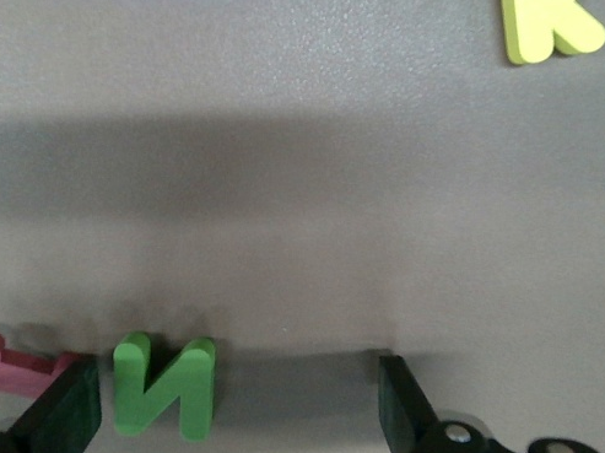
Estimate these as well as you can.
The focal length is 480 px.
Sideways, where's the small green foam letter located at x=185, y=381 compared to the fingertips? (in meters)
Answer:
Roughly 0.015m left for the small green foam letter located at x=185, y=381.
